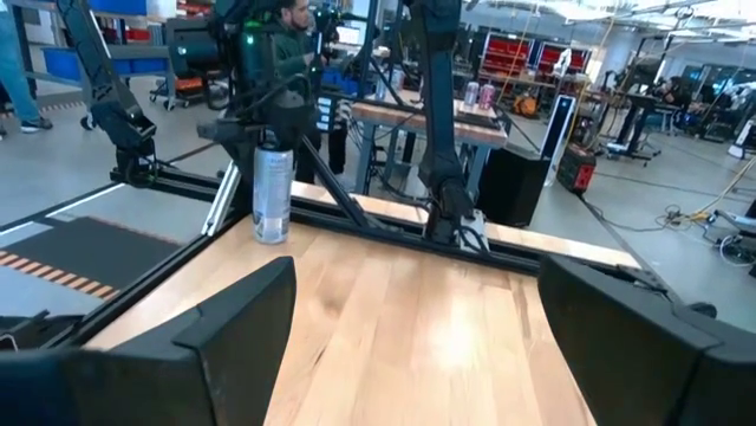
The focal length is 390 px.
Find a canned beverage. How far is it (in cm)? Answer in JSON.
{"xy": [487, 94], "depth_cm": 223.5}
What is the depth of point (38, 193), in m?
2.13
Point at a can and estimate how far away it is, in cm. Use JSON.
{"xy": [274, 160], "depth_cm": 56.0}
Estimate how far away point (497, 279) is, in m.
0.63
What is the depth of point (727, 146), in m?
4.39
